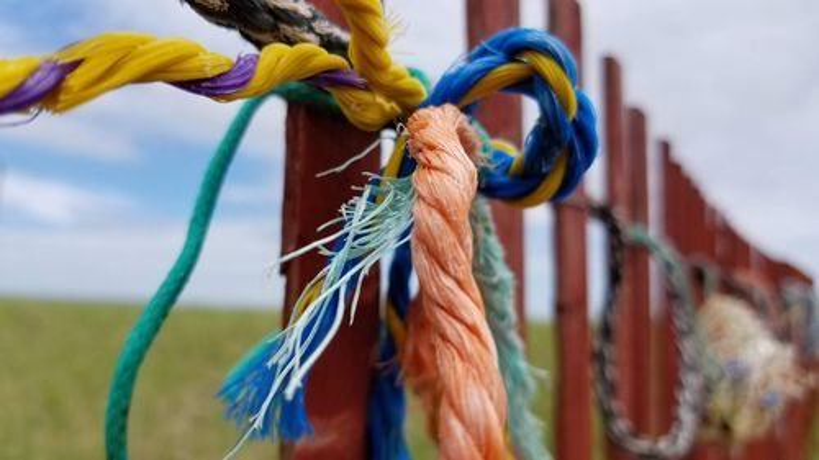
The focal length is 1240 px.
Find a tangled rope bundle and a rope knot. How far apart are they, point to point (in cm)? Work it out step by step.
Tangled rope bundle: at (744, 372), depth ≈ 119.2 cm
Rope knot: at (552, 126), depth ≈ 54.8 cm
Difference across the image ≈ 31.8 cm
Depth difference = 119.2 - 54.8 = 64.4 cm
Total distance = √(difference across the image² + depth difference²) = √(31.8² + 64.4²) = 71.8 cm
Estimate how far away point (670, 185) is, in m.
1.279
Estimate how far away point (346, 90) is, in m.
0.532
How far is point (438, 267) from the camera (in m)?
0.479
